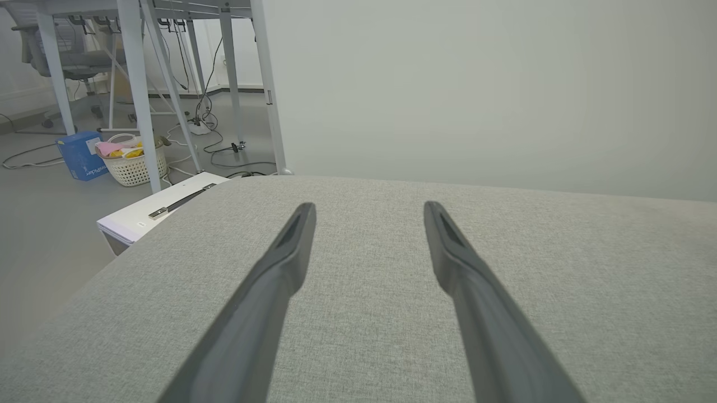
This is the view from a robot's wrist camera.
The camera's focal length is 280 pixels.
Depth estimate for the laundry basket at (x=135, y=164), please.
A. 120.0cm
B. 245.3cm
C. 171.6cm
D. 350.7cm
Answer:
A. 120.0cm
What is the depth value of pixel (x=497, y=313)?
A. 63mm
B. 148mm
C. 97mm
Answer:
A. 63mm
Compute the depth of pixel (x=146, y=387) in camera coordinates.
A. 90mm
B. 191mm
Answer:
B. 191mm
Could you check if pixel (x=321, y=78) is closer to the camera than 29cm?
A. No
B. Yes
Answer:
A. No
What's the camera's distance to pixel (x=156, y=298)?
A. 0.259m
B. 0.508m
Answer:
A. 0.259m
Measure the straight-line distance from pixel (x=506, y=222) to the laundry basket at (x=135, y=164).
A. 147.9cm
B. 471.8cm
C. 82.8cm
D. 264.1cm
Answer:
A. 147.9cm
